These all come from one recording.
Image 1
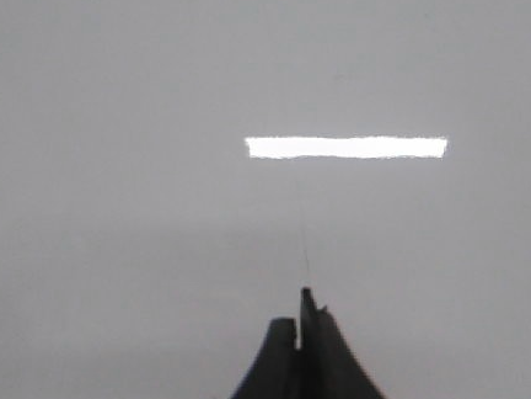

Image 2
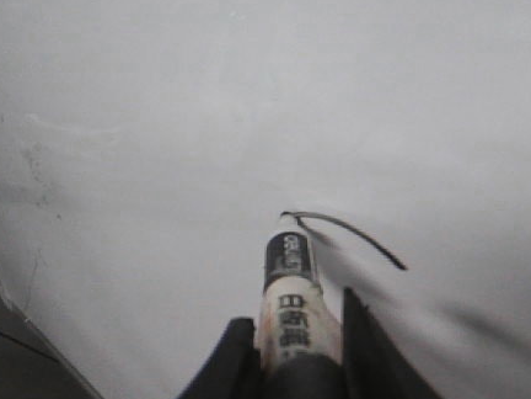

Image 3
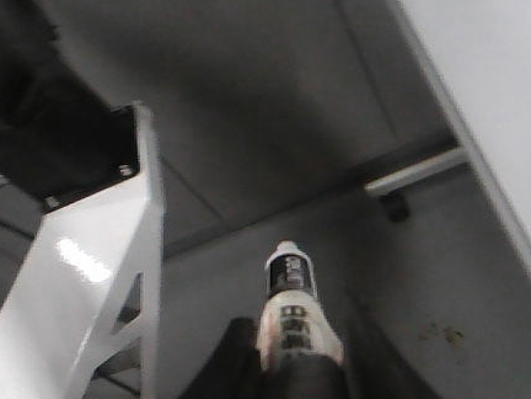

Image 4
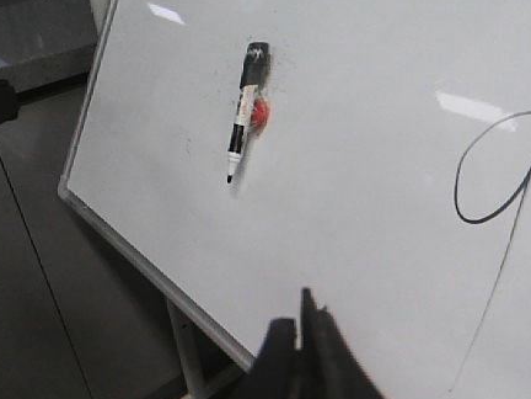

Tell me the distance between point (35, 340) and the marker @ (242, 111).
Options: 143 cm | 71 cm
71 cm
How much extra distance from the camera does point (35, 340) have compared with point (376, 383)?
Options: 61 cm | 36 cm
61 cm
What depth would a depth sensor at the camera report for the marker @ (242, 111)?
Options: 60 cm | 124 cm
60 cm
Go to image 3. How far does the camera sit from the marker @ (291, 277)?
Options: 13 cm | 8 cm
13 cm
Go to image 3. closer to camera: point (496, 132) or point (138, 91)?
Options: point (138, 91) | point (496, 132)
point (496, 132)
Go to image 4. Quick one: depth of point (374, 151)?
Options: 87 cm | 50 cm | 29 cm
50 cm
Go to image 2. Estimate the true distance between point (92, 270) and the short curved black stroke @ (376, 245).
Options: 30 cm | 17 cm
30 cm
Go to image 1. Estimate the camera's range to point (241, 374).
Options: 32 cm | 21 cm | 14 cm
32 cm
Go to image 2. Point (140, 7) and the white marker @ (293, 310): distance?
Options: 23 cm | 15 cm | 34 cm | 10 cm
15 cm
